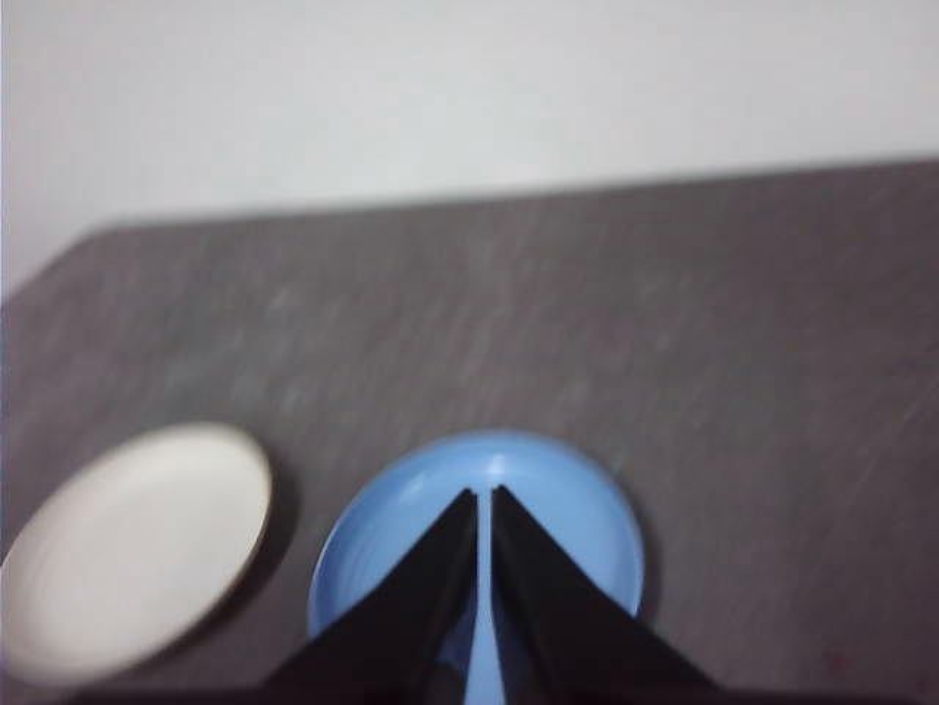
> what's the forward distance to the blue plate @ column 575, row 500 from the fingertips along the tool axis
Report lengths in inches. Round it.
10
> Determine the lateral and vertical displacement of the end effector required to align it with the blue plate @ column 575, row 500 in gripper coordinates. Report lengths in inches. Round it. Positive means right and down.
2, 7
